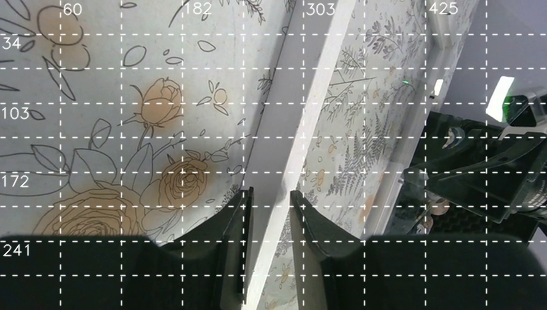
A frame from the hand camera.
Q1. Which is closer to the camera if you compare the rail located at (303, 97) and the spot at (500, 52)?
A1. the rail located at (303, 97)

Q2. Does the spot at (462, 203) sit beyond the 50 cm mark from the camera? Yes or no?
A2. no

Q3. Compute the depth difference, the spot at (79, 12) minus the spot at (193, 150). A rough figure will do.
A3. -5 cm

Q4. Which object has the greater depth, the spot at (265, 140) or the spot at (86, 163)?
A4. the spot at (265, 140)

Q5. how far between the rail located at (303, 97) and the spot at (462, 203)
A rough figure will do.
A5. 26 cm

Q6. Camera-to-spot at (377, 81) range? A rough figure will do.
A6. 28 cm

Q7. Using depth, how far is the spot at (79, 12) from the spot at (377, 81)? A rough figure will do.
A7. 26 cm

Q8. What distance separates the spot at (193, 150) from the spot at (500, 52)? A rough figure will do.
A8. 76 cm

